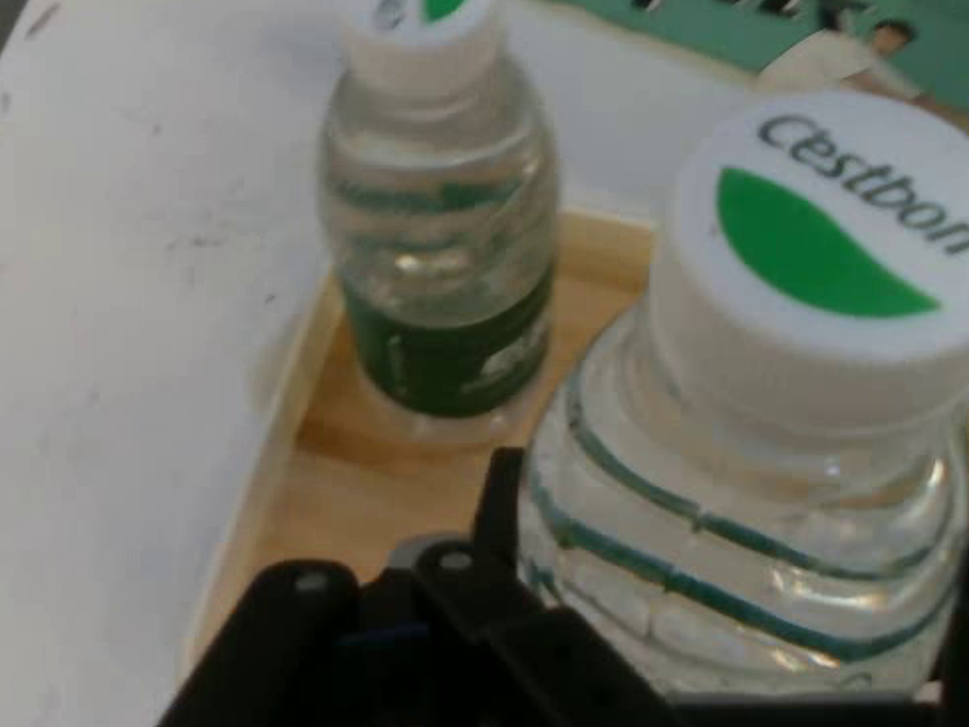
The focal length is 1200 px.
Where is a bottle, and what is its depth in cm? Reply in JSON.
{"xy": [439, 175], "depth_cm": 23.7}
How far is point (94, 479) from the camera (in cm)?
37.9
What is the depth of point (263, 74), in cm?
45.0
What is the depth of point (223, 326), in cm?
40.1
